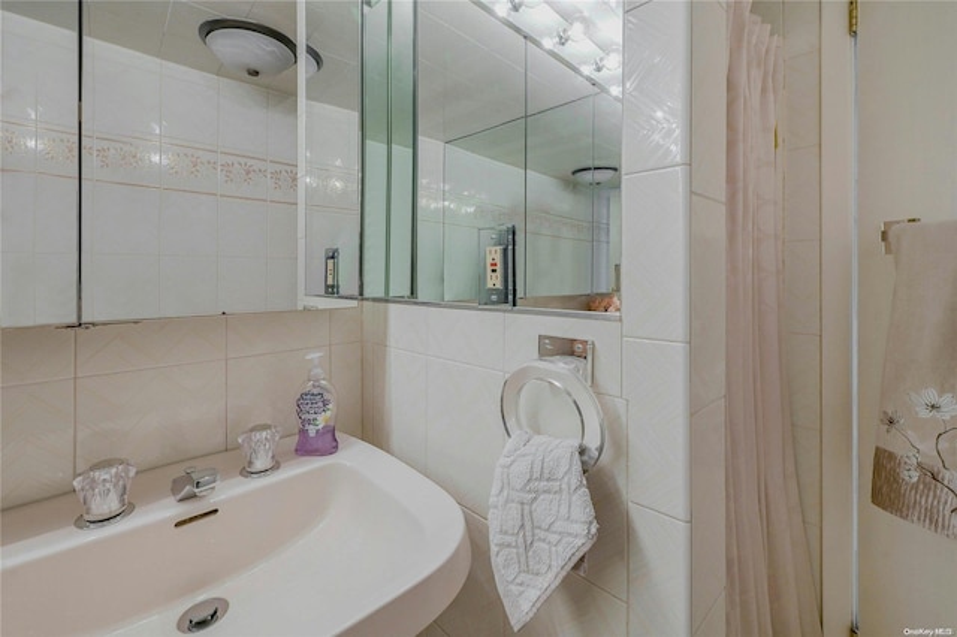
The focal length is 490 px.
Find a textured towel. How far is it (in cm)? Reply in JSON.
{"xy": [537, 521], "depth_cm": 62.8}
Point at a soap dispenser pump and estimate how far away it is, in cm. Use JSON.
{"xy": [316, 413], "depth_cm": 85.3}
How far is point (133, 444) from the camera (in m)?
0.755
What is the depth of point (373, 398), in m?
1.022
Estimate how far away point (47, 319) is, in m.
0.657
